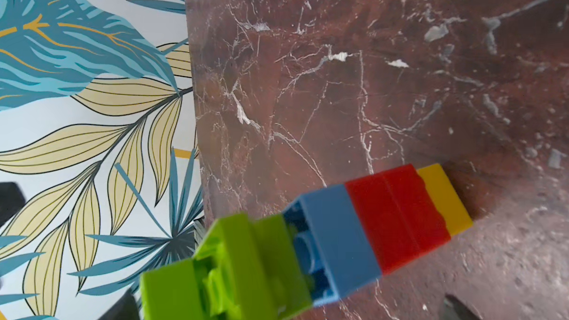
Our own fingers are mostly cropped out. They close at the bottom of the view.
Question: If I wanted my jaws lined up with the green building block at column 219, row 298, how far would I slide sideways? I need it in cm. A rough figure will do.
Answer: 2 centimeters to the left

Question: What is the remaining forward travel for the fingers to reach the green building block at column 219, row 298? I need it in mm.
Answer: 10 millimeters

